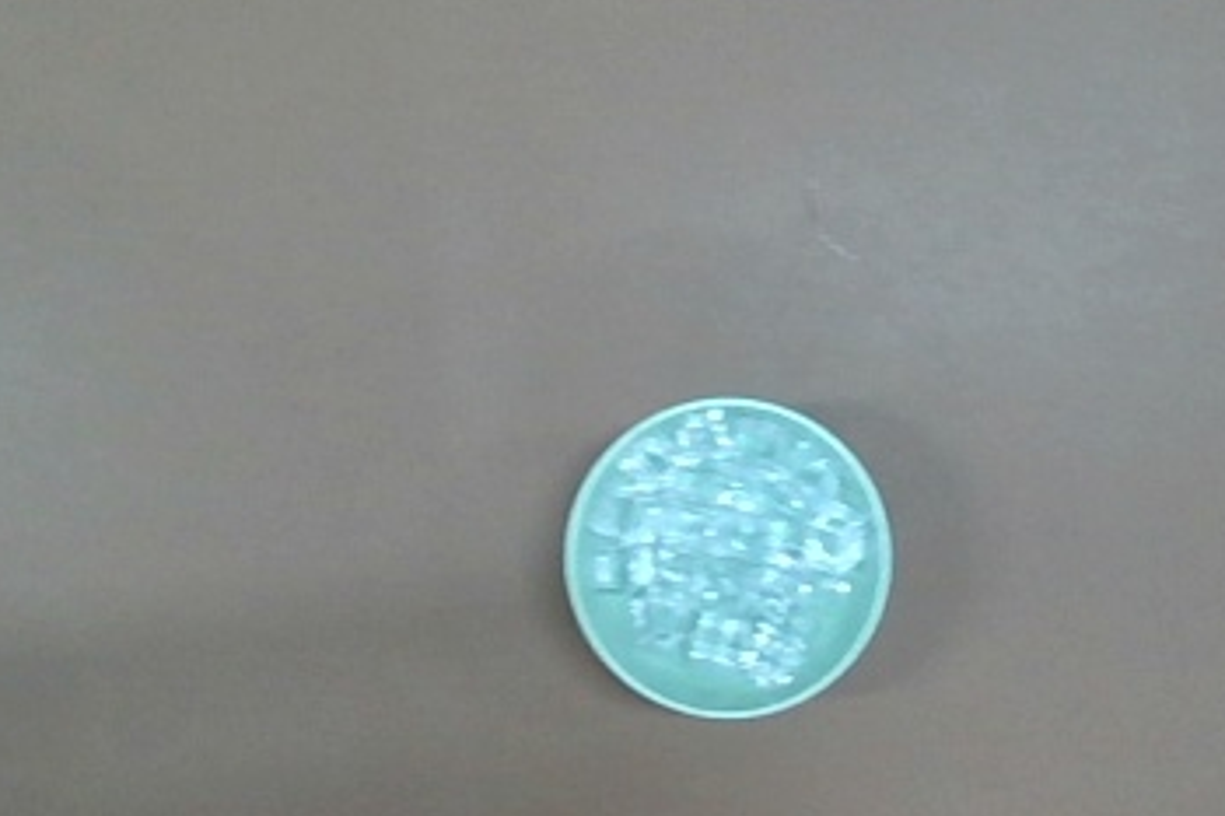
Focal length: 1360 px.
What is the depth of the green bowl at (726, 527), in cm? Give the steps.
True size ≈ 13.6 cm
Edge pixels: (565, 558), (890, 558)
Apparent size = 890 - 565 = 325 px
Distance = focal length × true size / apparent size = 1360 × 13.6 / 325 = 56.9 cm
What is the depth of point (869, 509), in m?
0.566
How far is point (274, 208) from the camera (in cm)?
59.7
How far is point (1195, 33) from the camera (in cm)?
58.5
